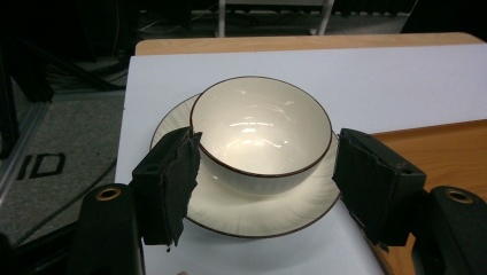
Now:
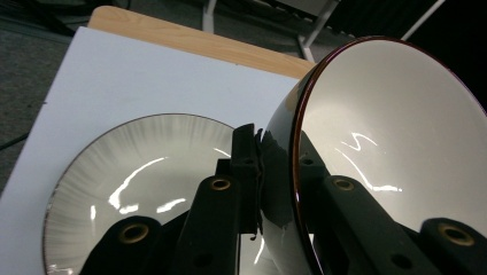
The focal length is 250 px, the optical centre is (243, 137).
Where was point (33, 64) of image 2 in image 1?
[93, 120]
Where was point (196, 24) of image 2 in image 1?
hidden
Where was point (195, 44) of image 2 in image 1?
[217, 48]
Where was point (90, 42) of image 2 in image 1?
[140, 65]
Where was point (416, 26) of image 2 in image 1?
out of view
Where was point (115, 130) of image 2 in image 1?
[177, 107]
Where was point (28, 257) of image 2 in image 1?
hidden
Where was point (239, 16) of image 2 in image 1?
[248, 30]
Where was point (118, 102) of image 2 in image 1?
[172, 98]
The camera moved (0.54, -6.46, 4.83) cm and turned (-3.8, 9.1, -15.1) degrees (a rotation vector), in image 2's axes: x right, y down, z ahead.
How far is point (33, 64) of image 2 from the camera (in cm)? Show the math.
In image 1: (93, 120)
Lens distortion: small
With the camera's turn undone = (93, 120) rotated by (3.8, -9.1, 15.1) degrees = (44, 51)
Shift in y = 51 - 64 = -13 px
Pixels from centre = 51 - 137 = -86 px
Depth = (focal length * move down - pixels from centre * move ahead) / shift = (250 * (-6.46) - (-86) * 4.83) / (-13) = (-1615 - (-415.38)) / (-13) = -1199.62 / (-13) = 92.3 cm
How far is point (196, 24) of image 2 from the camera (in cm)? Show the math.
In image 1: hidden, so can't triangulate
Depth by eye: about 149.6 cm
